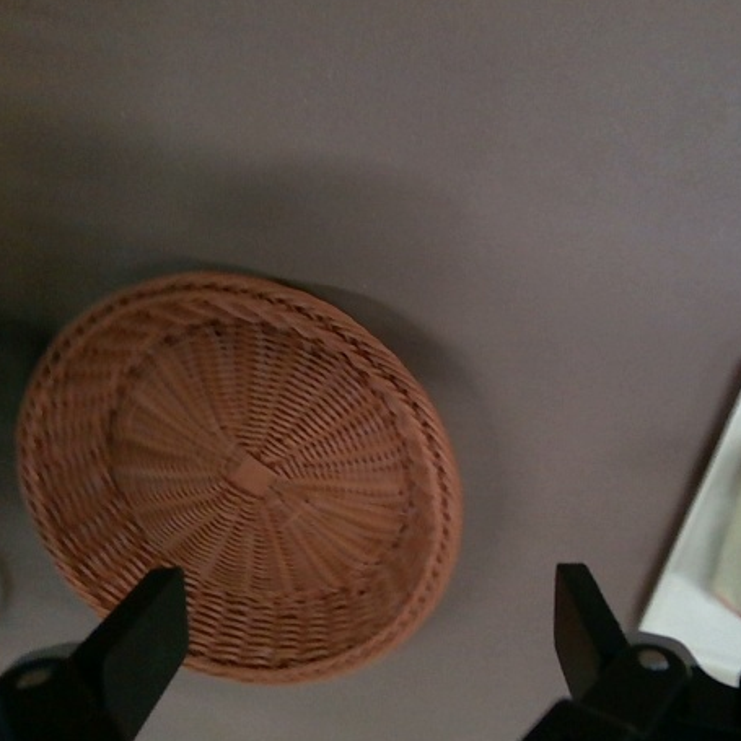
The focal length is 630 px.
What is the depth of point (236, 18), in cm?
37.1
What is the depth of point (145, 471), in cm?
45.1
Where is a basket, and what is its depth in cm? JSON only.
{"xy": [219, 429], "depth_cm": 43.3}
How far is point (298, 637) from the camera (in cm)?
45.8
